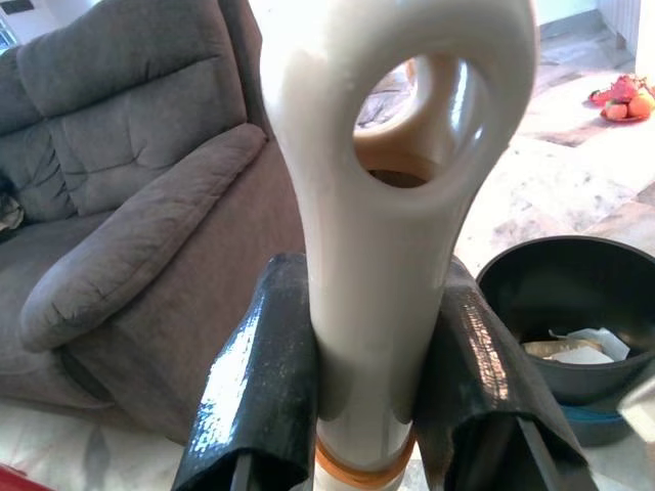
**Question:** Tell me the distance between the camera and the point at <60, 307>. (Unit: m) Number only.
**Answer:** 0.687

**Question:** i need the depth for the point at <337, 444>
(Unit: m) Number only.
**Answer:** 0.084

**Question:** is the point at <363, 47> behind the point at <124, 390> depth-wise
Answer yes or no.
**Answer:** no

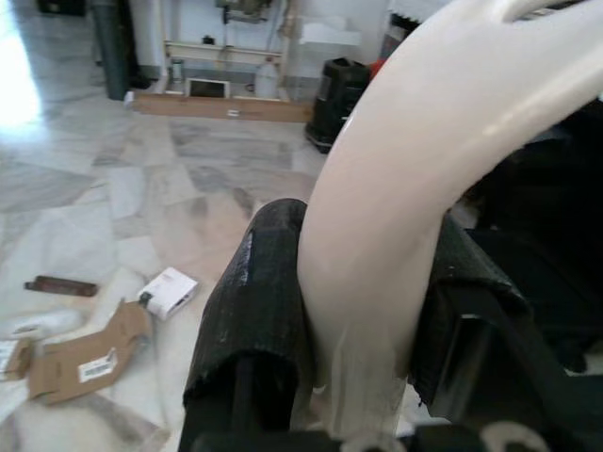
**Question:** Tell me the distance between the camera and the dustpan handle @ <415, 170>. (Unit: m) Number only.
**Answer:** 0.082

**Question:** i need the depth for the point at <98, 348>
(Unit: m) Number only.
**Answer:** 0.927

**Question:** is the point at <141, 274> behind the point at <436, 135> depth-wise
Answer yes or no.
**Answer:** yes

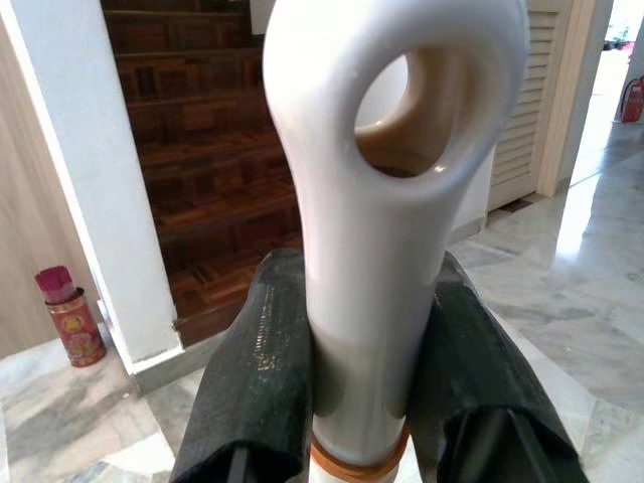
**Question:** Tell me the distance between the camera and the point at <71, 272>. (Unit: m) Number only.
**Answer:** 1.355

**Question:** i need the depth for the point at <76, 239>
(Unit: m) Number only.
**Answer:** 1.327

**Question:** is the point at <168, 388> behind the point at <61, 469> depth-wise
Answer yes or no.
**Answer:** yes

